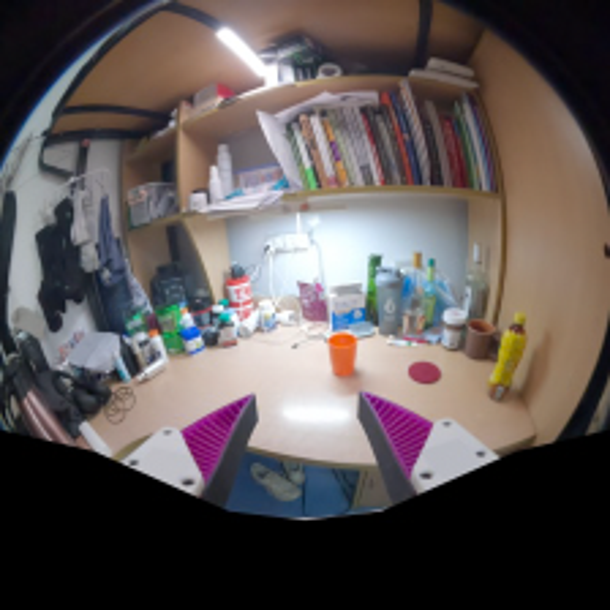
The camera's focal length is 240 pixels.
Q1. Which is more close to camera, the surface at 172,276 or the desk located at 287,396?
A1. The desk located at 287,396.

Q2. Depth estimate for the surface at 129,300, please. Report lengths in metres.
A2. ~0.756m.

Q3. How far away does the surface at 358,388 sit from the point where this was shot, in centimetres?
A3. ~54.7cm.

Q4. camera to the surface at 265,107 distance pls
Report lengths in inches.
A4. ~21.4in.

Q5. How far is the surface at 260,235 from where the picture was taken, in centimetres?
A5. ~104.9cm.

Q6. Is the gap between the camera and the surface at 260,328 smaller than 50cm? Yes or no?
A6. No.

